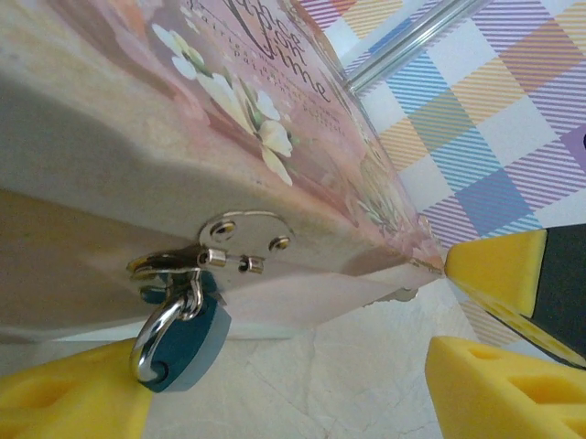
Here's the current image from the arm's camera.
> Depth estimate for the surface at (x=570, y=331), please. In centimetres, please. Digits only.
12.5
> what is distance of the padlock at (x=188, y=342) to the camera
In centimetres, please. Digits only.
8.0
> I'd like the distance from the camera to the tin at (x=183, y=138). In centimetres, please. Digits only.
5.0
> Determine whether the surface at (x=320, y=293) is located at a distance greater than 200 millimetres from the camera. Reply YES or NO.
NO
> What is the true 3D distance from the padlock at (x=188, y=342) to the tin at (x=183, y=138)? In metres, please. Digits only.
0.050
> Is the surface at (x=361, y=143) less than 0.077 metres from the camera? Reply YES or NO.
NO
